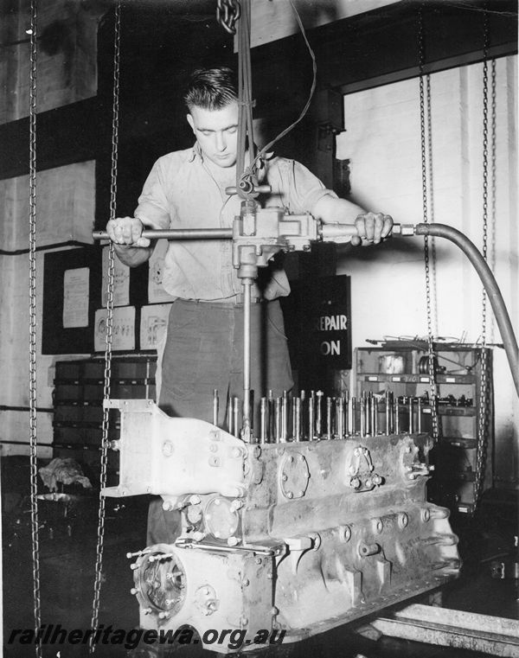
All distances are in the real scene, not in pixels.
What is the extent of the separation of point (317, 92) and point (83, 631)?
5081mm

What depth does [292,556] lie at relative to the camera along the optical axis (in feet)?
6.18

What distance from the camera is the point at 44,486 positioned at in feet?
20.8

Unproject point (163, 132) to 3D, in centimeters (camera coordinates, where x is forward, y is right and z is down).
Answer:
(668, -98, -200)

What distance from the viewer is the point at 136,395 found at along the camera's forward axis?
6500 millimetres

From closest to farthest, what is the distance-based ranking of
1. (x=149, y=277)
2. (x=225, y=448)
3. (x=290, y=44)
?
(x=225, y=448)
(x=290, y=44)
(x=149, y=277)

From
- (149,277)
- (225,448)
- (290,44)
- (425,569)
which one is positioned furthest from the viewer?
(149,277)

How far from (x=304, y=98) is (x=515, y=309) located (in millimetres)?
2565

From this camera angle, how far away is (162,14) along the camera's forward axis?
7.14m

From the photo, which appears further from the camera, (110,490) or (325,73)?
(325,73)

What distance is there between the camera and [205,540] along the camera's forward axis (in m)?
1.89

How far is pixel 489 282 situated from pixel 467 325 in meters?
3.91

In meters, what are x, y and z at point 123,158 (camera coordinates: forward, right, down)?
(7.44, -1.55, -1.93)

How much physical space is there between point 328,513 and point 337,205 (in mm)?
1128

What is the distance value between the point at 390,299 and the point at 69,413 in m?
3.64

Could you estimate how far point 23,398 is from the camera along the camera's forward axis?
331 inches

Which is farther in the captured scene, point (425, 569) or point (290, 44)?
point (290, 44)

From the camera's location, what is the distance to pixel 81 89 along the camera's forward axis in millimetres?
8180

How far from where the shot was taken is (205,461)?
6.06 feet

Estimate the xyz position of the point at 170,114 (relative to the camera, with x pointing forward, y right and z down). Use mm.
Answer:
(6102, -825, -1996)

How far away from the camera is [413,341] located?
5.48m

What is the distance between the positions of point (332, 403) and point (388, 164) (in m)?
4.56

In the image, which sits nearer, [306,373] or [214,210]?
[214,210]
